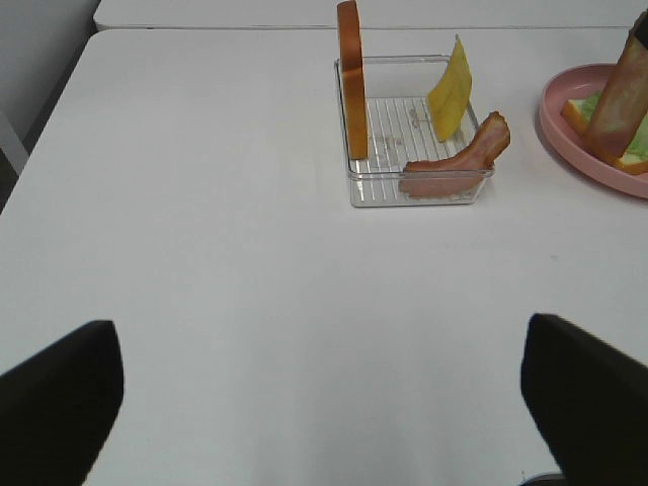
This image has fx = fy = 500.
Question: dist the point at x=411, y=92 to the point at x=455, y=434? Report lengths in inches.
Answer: Roughly 15 in.

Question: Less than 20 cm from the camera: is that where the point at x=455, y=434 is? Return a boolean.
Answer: false

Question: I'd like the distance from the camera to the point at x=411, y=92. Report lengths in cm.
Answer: Roughly 60 cm.

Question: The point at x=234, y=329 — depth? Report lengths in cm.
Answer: About 40 cm.

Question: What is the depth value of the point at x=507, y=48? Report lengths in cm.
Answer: About 67 cm from the camera.

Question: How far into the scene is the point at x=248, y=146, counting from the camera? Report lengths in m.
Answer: Its depth is about 0.54 m.

